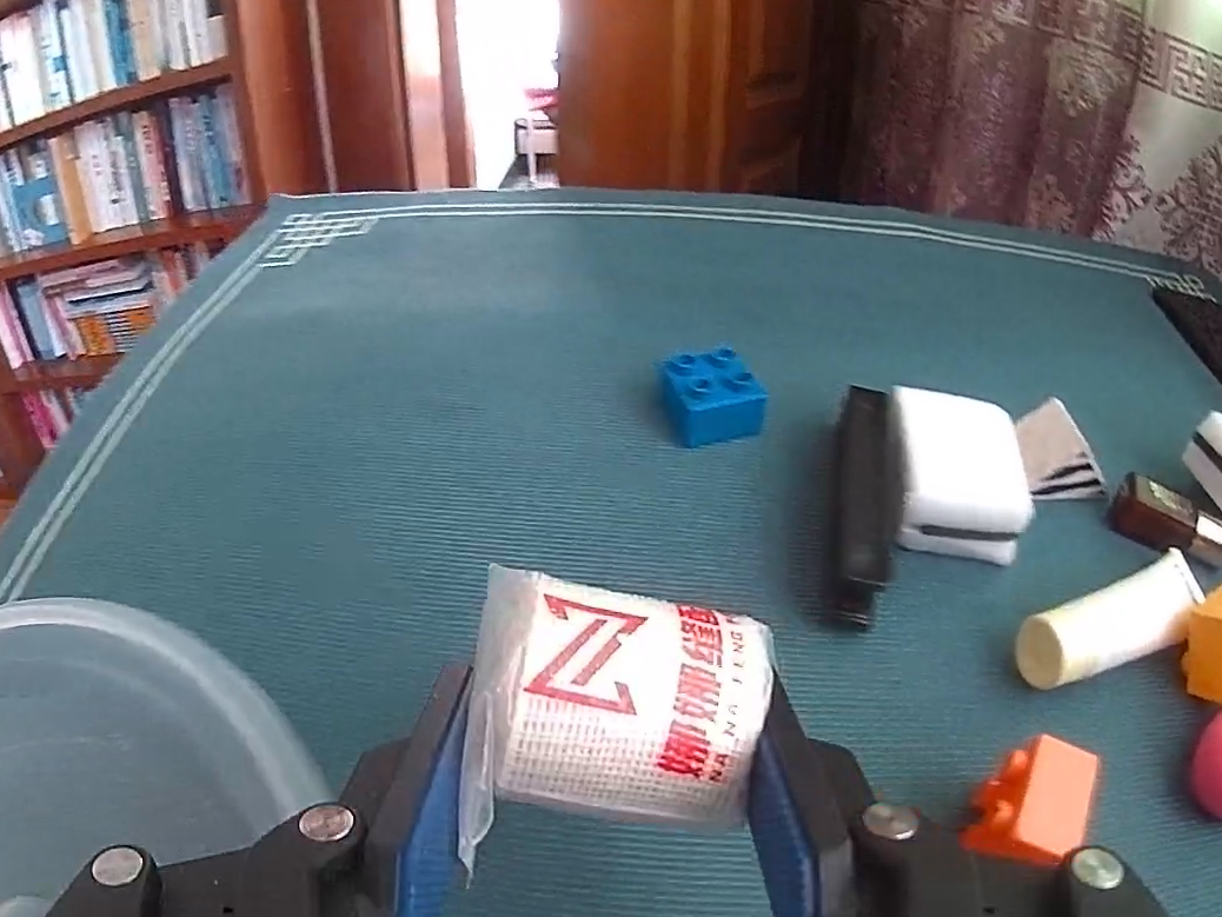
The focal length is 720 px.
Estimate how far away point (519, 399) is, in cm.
29.2
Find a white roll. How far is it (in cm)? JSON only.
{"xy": [1139, 617], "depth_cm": 18.4}
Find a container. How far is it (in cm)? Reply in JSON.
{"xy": [40, 733], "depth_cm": 16.3}
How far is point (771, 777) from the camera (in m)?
0.089
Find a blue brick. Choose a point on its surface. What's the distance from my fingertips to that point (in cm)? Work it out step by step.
Where the fingertips would meet: at (604, 688), depth ≈ 13.1 cm
Blue brick: at (714, 399), depth ≈ 25.7 cm
Forward = object depth − fingertip depth = 25.7 − 13.1 = 12.6 cm
Right of the fingertips ≈ 3.9 cm
Down from the fingertips ≈ -7.1 cm
Total distance = √(forward² + right² + down²) = √(12.6² + 3.9² + (-7.1)²) = 15.0 cm
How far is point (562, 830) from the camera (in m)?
0.164
